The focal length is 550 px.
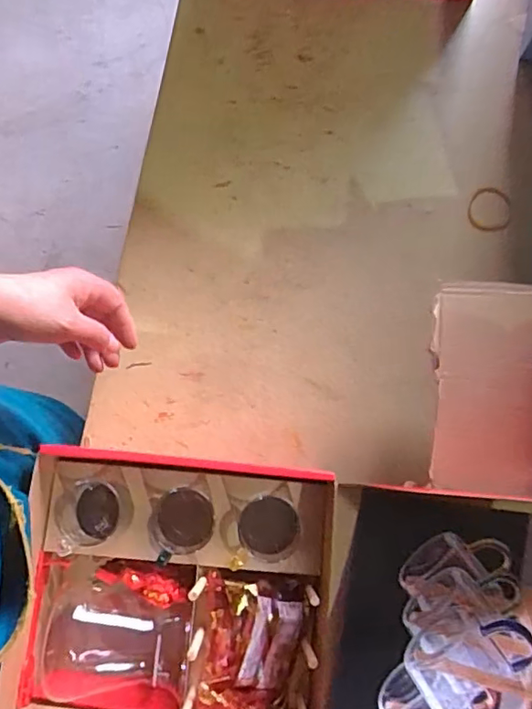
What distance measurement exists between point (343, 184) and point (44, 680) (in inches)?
24.53

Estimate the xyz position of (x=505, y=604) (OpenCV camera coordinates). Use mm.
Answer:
(187, 196, 428)

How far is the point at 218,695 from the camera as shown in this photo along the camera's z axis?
0.503 metres

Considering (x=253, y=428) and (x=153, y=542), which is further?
(x=253, y=428)

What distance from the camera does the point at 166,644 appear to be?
54.8 centimetres

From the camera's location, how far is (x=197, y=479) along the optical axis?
0.547 metres

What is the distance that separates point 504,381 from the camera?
52.1cm

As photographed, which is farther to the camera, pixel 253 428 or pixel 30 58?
pixel 30 58

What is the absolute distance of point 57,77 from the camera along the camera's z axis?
1.508 meters

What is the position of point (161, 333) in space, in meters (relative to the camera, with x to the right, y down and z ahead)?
(-0.122, -0.024, 0.638)

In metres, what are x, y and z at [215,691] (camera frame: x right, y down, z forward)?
(-0.047, 0.310, 0.503)

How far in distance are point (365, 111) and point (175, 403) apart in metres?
0.437

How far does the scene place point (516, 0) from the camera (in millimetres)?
747

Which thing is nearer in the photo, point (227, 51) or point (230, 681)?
point (230, 681)

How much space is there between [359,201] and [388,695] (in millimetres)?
517

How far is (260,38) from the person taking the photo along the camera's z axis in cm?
70.6

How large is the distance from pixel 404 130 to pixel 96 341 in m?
0.475

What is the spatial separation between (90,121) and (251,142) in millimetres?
984

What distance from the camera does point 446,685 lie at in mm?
419

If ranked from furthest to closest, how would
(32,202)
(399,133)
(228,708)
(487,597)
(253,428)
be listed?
(32,202), (399,133), (253,428), (228,708), (487,597)

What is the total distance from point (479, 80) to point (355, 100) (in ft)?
0.533

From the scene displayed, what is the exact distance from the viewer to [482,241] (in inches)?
25.55

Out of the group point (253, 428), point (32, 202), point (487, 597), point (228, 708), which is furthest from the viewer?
point (32, 202)
